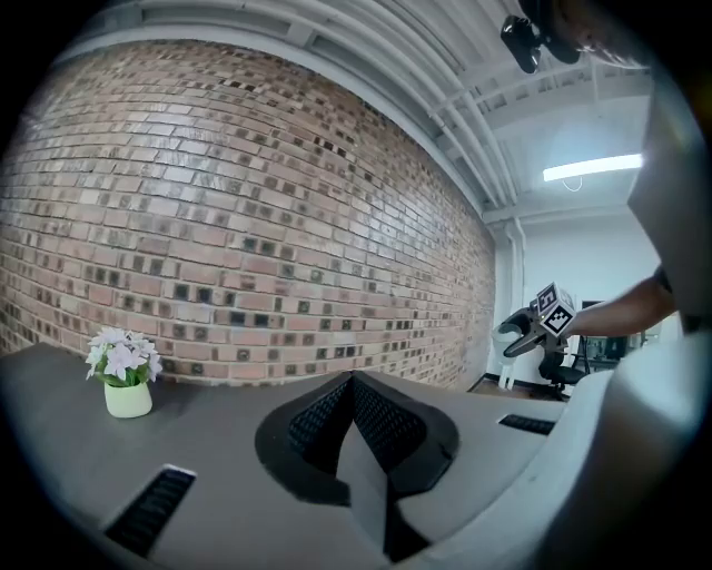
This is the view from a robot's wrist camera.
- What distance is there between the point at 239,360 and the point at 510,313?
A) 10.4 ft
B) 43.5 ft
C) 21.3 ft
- A)
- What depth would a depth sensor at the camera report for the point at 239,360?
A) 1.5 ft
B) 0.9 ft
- A)
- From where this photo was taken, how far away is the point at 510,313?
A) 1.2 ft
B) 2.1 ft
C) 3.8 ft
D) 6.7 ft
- D)
